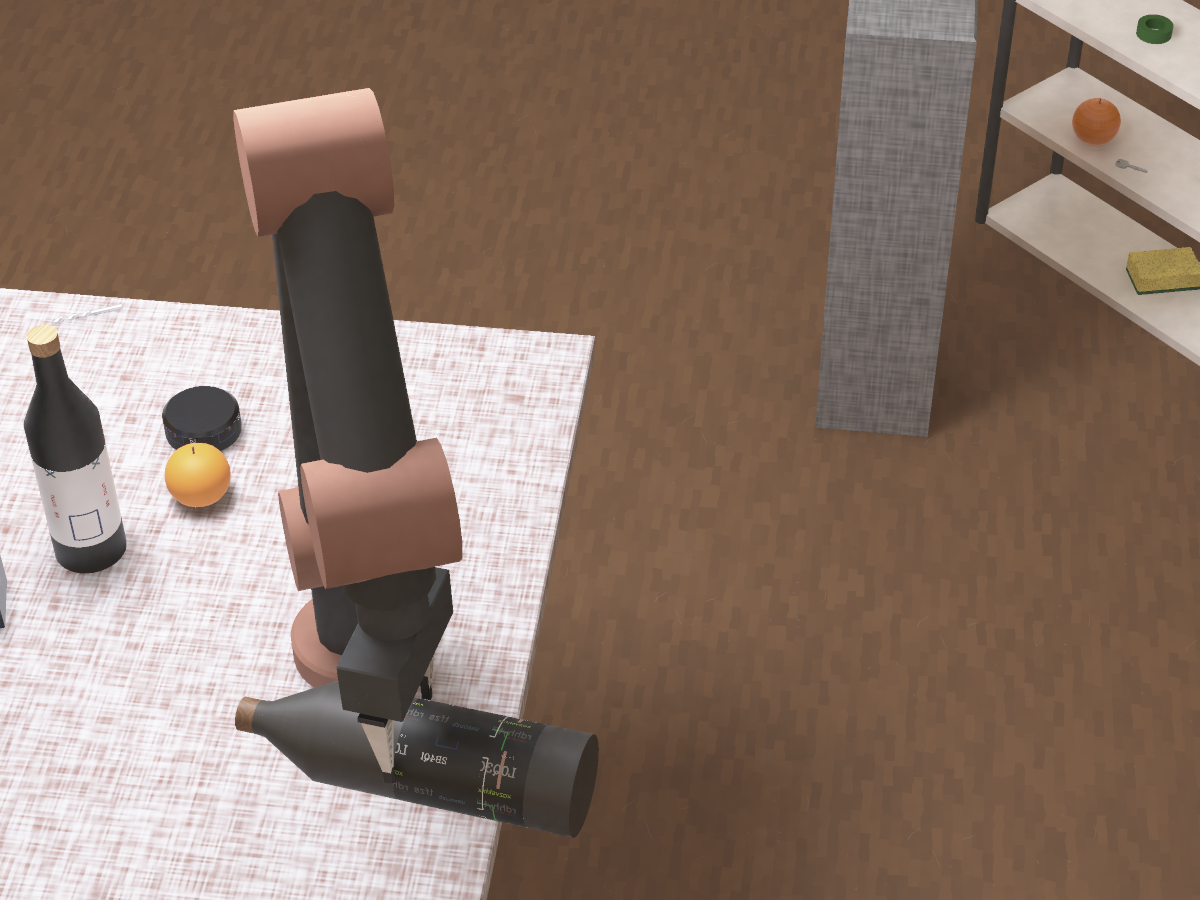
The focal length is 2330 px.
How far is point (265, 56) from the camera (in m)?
4.482
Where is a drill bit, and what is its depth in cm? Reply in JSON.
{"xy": [90, 313], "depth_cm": 275.5}
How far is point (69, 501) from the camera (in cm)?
238.3
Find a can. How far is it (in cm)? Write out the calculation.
Location: (202, 418)
Edge pixels: (162, 418), (240, 418)
Size in the image = 240 - 162 = 78 px
Actual size ≈ 8.6 cm
Distance = focal length · actual size / size in the image = 2330 · 8.6 / 78 = 256.9 cm
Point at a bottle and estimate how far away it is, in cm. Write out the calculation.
Location: (439, 757)
Edge pixels: (236, 711), (593, 788)
Size in the image = √((593 - 236)² + (788 - 711)²) = 365 px
Actual size ≈ 31.8 cm
Distance = focal length · actual size / size in the image = 2330 · 31.8 / 365 = 203.0 cm
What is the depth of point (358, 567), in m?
1.771
